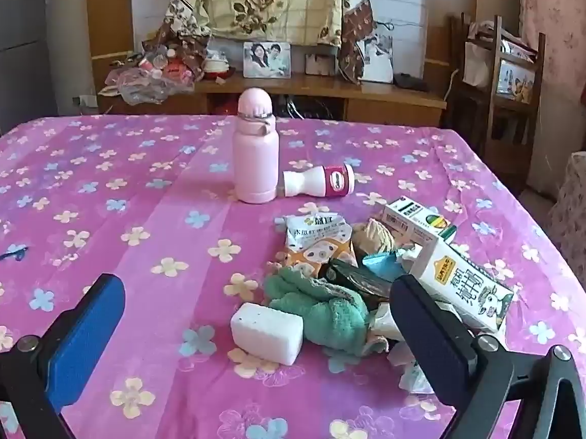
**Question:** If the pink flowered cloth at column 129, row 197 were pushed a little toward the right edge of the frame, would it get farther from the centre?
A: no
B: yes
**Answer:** A: no

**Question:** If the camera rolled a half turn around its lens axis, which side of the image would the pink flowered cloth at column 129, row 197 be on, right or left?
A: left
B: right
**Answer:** B: right

